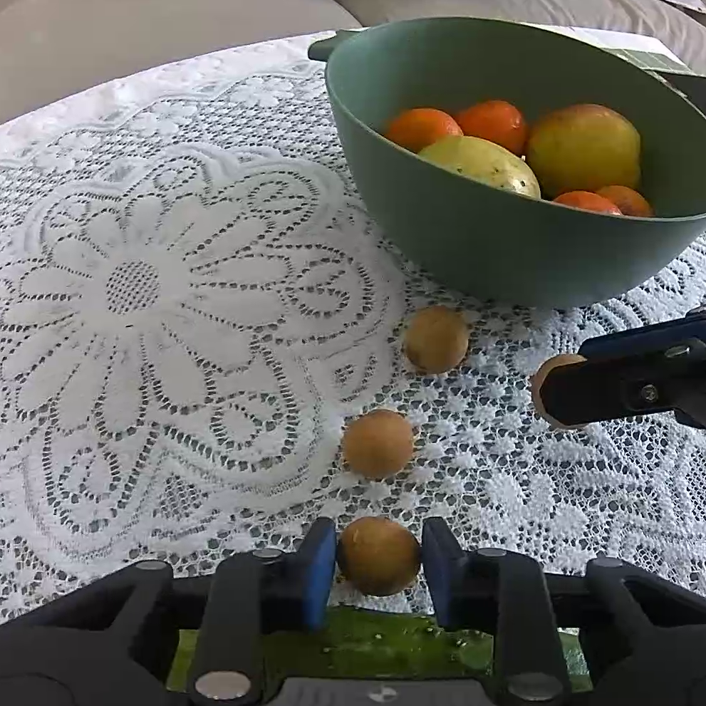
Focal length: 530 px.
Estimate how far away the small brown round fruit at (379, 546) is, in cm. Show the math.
Physical size ≈ 2.3 cm
Endpoints: (379, 517), (379, 595)
Apparent size = 595 - 517 = 78 px
Depth = focal length × physical size / apparent size = 530 × 2.3 / 78 = 15.6 cm
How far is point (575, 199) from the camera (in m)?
0.198
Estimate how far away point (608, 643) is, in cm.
7.3
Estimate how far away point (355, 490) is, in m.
0.190
